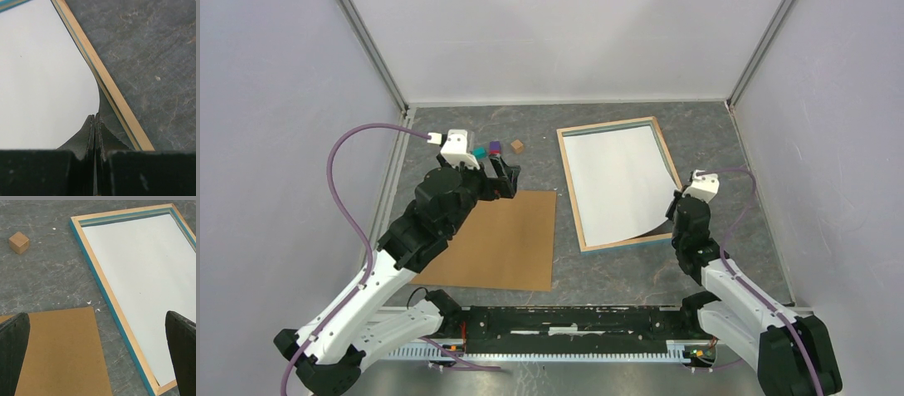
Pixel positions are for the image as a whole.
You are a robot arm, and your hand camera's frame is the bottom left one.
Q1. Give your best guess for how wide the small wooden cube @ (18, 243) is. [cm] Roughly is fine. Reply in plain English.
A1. In reality, the small wooden cube @ (18, 243) is 4 cm wide.

